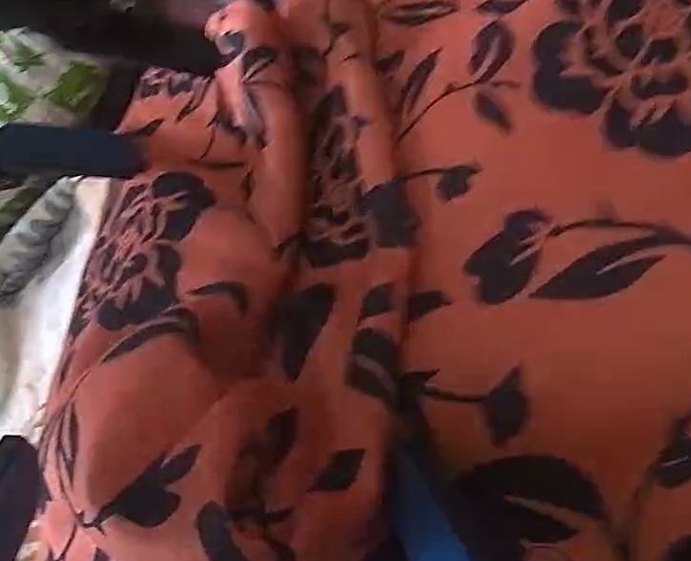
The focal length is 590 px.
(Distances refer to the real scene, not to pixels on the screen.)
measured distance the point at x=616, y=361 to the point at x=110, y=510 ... 10.5 cm.
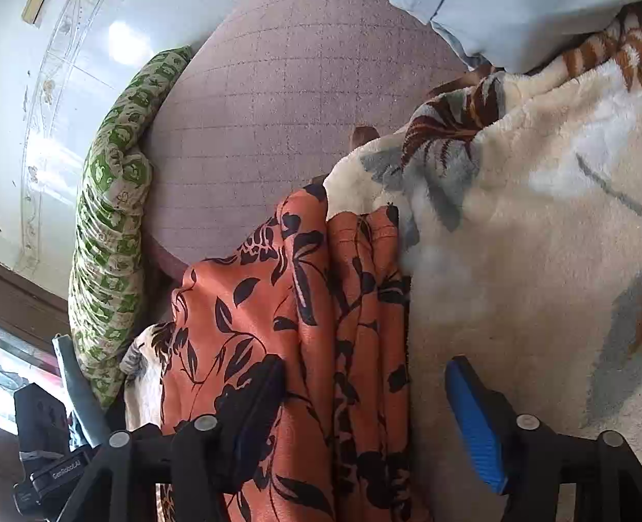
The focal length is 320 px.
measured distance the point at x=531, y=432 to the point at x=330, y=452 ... 7.2 cm.
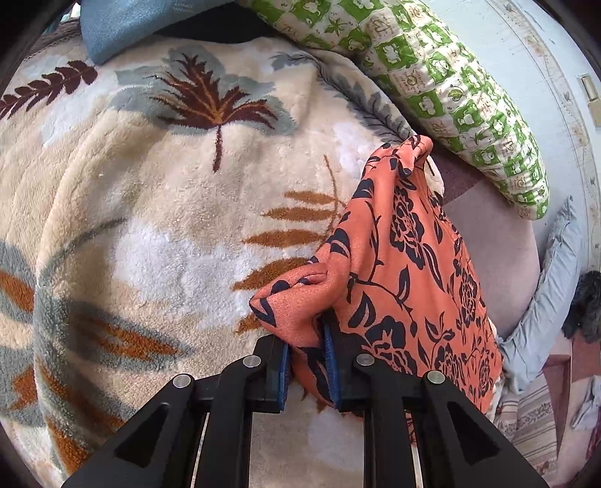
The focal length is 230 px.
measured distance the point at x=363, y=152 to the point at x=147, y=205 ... 21.0 cm.
